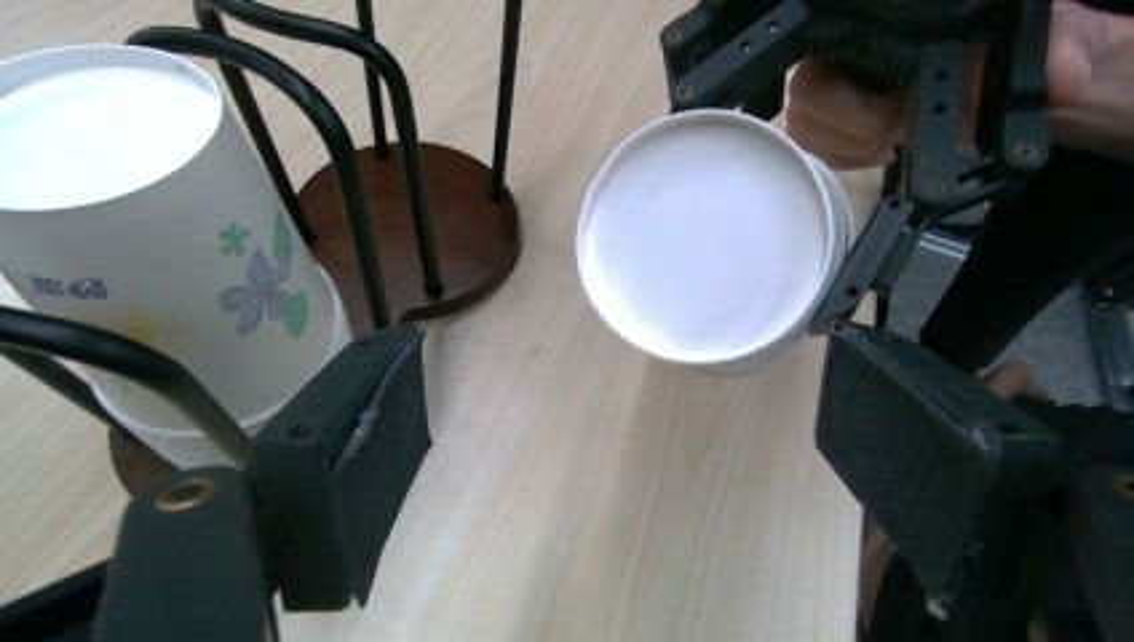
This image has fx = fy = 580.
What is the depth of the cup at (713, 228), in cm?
12.0
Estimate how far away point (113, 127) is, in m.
0.119
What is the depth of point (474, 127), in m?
0.336
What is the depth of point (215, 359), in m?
0.144
